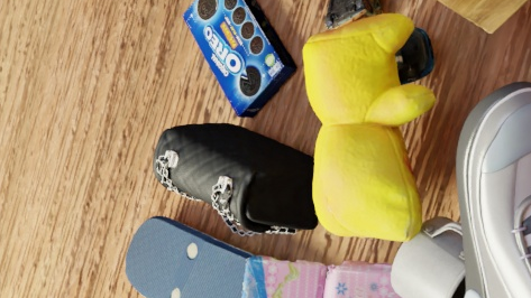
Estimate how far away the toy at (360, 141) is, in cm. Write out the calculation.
Edge pixels: (369, 16), (383, 240)
Real size ≈ 19.4 cm
Size in pixels = √((383 - 369)² + (240 - 16)²) = 224 px
Focal length ≈ 1030 px
Distance from the camera = focal length × real size / size in pixels = 1030 × 19.4 / 224 = 89.2 cm
